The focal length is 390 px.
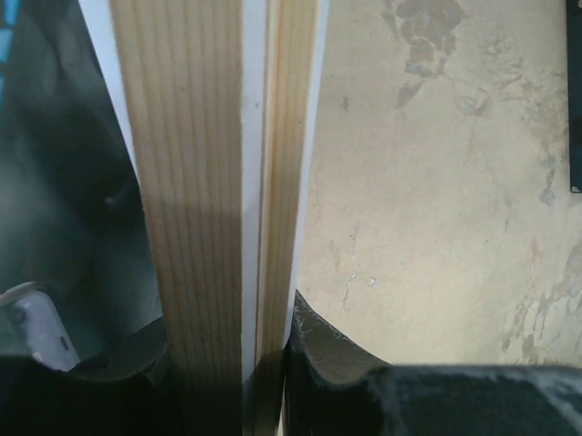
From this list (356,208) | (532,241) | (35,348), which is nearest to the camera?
(35,348)

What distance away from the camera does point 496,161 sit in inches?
15.32

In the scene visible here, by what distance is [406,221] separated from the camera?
1.064ft

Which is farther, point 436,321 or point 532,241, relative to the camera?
point 532,241

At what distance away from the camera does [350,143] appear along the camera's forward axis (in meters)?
0.286

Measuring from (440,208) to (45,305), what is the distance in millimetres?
304

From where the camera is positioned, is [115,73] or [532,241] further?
[532,241]

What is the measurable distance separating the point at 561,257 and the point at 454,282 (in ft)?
0.664

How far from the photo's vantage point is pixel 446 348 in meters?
0.367

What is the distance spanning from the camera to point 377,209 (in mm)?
306

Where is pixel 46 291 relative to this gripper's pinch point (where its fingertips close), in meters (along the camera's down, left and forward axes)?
(0.009, 0.103, 0.036)

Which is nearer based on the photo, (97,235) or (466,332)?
(97,235)

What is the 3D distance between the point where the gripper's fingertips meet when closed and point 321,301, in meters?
0.144

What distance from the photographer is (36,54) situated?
17.3cm

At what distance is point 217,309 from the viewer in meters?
0.066

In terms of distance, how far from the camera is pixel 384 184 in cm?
30.8

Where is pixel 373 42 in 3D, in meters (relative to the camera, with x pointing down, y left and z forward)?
(-0.129, -0.060, 0.291)

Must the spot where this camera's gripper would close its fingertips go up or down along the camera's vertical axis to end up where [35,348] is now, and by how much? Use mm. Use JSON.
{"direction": "down", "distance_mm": 38}

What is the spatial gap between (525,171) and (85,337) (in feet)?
1.408

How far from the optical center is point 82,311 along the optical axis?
0.192 metres

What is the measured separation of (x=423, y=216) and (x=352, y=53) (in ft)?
0.477

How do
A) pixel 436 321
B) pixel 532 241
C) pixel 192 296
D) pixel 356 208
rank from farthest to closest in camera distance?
pixel 532 241 → pixel 436 321 → pixel 356 208 → pixel 192 296

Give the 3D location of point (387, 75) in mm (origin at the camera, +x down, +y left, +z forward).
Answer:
(-108, -73, 302)

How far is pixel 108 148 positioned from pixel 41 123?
0.032m

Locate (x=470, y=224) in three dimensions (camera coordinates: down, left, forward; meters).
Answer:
(0.006, -0.167, 0.374)

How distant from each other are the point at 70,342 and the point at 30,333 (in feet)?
0.062

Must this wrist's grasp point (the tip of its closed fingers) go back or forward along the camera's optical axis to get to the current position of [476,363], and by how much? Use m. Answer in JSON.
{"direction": "back", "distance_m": 0.113}
